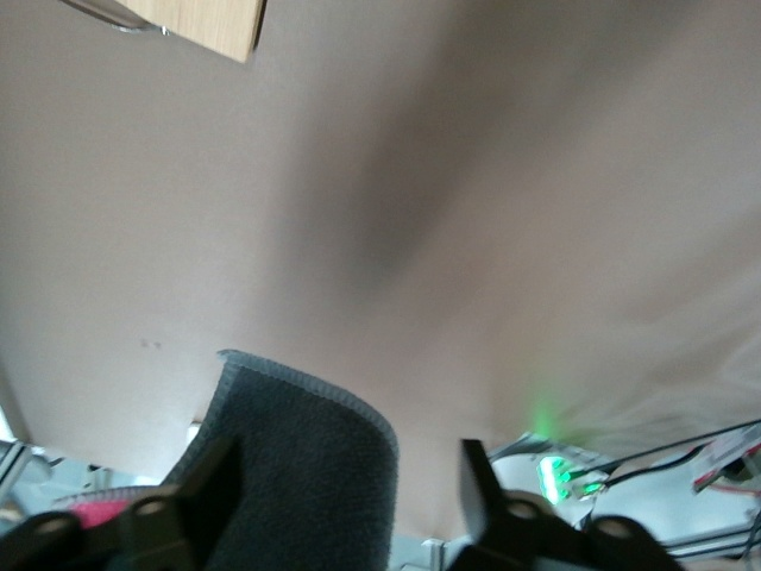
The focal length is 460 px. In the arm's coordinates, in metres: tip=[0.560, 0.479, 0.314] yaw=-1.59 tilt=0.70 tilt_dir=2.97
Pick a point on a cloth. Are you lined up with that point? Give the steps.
Cloth: pixel (304, 476)
Spot straight below the gripper: (353, 454)
Error right in the picture ≈ -0.013 m
Error up in the picture ≈ 0.008 m (as if seen from straight overhead; perspective puts the point's pixel below the landing spot)
Picture right, in the arm's axes = (cos(yaw), sin(yaw)) = (cos(-1.59), sin(-1.59)) = (-0.019, -1.000)
Picture up, in the arm's axes = (-sin(yaw), cos(yaw)) = (1.000, -0.019)
Move = error right × picture right + error up × picture up = -0.013 × (-0.019, -1.000) + 0.008 × (1.000, -0.019) = (0.008, 0.013) m
Goal = tip + move = (0.560, 0.479) + (0.008, 0.013) = (0.568, 0.492) m
Distance to move = √(0.008² + 0.013²) = 0.015 m
Lined up (within 0.02 m)? 0.015 < 0.02, so yes
